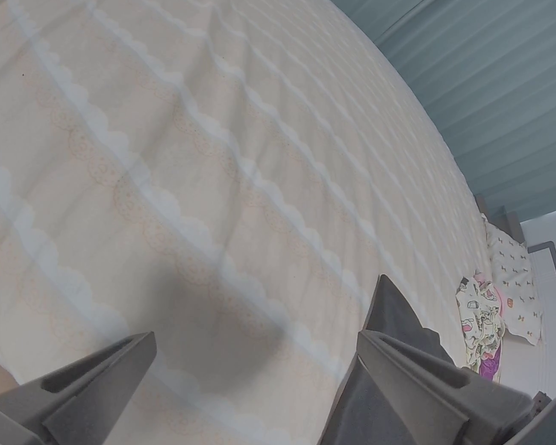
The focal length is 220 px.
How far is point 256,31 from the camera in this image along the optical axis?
27.2 centimetres

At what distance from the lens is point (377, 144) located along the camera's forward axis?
362 mm

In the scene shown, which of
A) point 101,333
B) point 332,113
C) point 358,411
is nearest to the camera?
point 101,333

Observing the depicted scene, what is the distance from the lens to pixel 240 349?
0.132 m

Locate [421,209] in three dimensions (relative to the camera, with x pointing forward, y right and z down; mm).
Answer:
(400, 282, -27)

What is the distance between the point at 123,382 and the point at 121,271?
0.066m

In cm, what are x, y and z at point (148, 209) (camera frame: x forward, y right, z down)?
(12.6, -8.2, -0.9)

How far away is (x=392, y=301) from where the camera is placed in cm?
23.6

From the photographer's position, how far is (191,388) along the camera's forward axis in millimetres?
107

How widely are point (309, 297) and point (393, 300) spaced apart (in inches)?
5.02

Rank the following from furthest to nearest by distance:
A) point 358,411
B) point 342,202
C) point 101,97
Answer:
point 342,202 → point 358,411 → point 101,97

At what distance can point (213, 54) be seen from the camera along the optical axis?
20.1 centimetres

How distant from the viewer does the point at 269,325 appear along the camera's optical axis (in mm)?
150

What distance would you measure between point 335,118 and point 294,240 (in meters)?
0.212

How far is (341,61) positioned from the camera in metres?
0.428

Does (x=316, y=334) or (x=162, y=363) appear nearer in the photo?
(x=162, y=363)

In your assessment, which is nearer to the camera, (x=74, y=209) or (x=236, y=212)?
(x=74, y=209)

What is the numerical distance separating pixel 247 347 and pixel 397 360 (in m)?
0.101

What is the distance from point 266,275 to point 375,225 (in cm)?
17.8

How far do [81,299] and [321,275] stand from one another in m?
0.179

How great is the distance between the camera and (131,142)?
12.9 cm

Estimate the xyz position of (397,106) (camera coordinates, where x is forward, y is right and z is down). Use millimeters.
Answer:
(570, 354, -338)

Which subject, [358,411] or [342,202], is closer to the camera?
[358,411]
